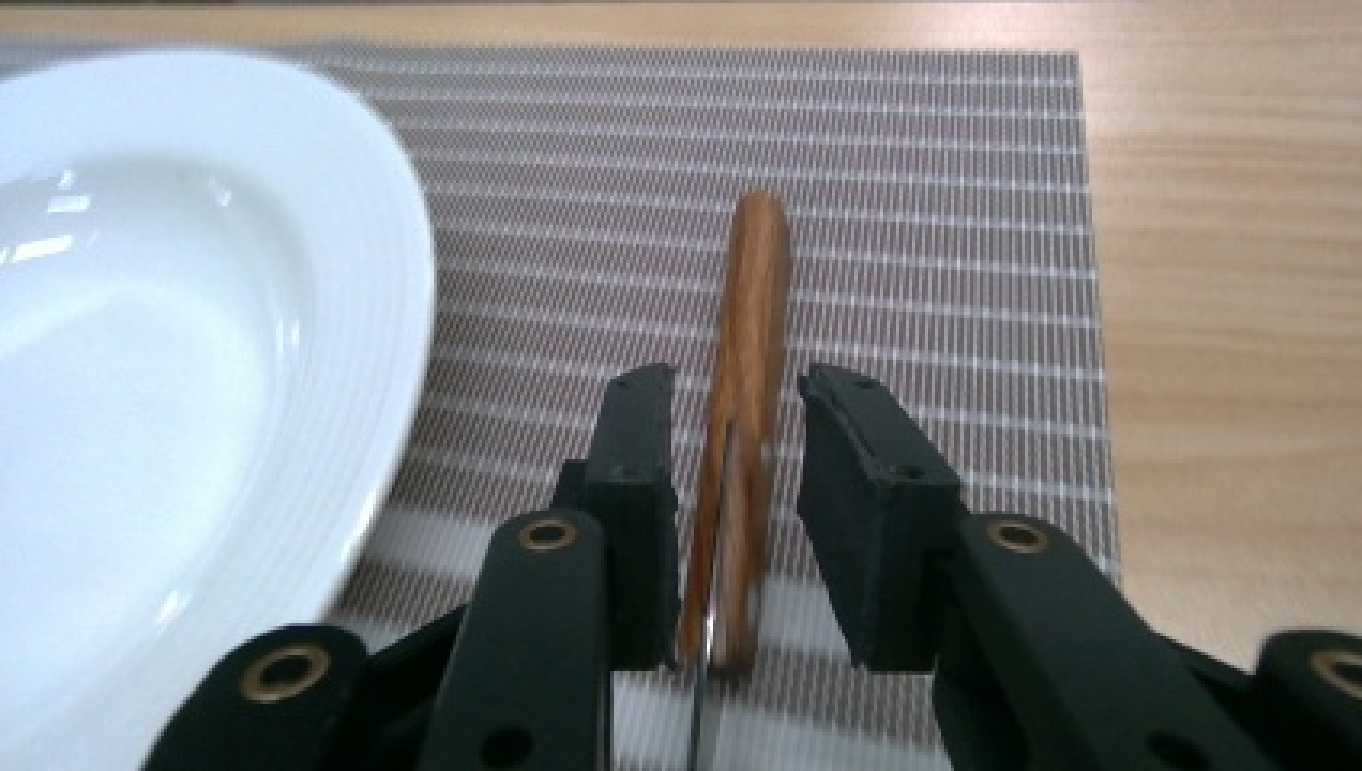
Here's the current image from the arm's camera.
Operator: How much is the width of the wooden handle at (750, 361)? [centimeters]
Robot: Something like 1.1cm.
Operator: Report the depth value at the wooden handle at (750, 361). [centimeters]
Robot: Depth: 12.4cm.
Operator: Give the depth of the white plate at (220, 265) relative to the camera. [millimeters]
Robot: Approximately 170mm.
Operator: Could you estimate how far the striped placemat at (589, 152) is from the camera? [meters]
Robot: Its depth is about 0.189m.
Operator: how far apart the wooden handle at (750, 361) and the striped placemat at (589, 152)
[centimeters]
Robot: My estimate is 9.5cm.
